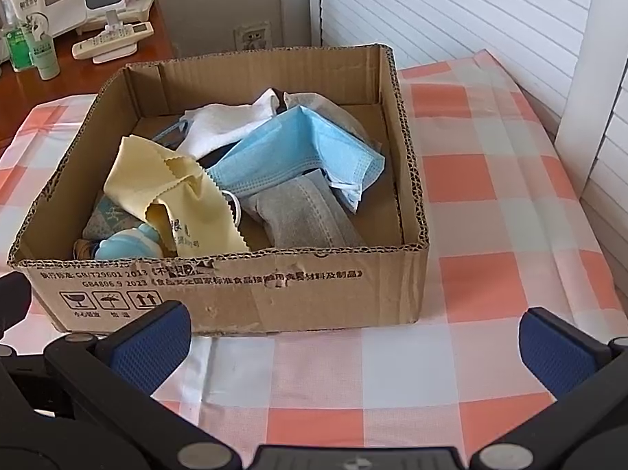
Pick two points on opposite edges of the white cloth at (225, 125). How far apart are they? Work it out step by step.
Real span ≈ 7.9 cm
Endpoints: (185, 137), (275, 111)
Apparent span = √((275 - 185)² + (137 - 111)²) = 94 px
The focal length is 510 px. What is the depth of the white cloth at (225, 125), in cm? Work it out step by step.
Distance = focal length · real span / apparent span = 510 · 7.9 / 94 = 42.9 cm
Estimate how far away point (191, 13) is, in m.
1.010
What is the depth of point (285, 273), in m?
0.270
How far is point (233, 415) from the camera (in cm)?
27.7
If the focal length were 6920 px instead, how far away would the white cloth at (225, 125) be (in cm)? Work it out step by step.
Distance = focal length · real span / apparent span = 6920 · 7.9 / 94 = 581.6 cm
